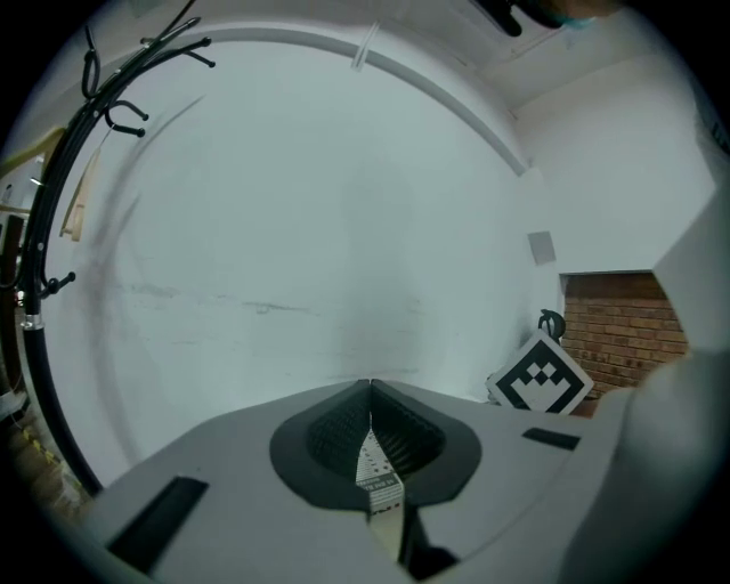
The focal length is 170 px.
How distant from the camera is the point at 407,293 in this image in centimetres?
47.4

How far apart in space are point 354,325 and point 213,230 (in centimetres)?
39.0

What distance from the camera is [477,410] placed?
59 mm

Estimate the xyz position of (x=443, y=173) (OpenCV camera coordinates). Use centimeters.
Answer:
(28.8, -45.3, 55.1)

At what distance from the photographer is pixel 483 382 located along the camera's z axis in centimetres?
63.8

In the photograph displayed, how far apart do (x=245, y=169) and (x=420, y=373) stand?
0.733 meters

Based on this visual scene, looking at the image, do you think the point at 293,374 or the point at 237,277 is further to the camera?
the point at 293,374

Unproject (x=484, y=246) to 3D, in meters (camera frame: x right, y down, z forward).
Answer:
(0.493, -0.193, 0.636)

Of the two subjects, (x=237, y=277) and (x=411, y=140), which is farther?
(x=411, y=140)

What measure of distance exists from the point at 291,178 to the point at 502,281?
3.021 ft

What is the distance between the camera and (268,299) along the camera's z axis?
338 millimetres

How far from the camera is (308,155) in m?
0.367

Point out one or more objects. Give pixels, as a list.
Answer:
- thin printed sheet [373, 470]

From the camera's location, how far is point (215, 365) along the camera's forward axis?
285 mm

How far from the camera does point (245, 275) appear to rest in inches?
12.59

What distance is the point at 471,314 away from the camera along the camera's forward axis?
1.938 feet

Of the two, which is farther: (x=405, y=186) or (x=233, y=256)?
(x=405, y=186)

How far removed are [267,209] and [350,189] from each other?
213mm
